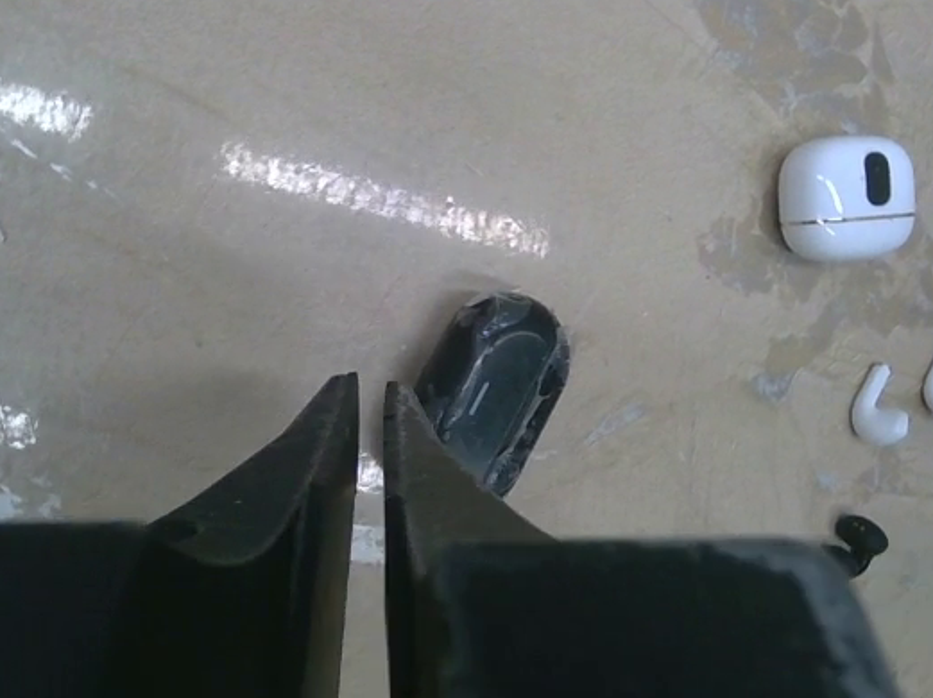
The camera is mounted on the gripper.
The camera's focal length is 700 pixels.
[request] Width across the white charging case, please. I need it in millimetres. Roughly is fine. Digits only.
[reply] 50
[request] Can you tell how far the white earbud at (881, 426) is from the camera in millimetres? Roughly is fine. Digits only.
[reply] 262
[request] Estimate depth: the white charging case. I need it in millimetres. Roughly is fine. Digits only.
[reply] 236
